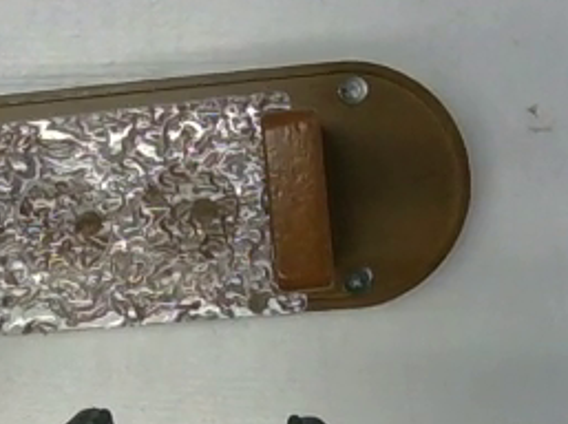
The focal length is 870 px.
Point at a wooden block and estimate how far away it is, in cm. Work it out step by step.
Pixel: (297, 191)
Endpoints: (291, 112), (306, 290)
Span in pixels = sqrt((306 - 291)**2 + (290 - 112)**2) = 179 px
True span ~ 5.7 cm
Distance = focal length * true span / span in pixels = 870 * 5.7 / 179 = 27.7 cm
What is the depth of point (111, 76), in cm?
38.7
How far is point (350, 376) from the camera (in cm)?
39.1
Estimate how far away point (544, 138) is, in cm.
36.6
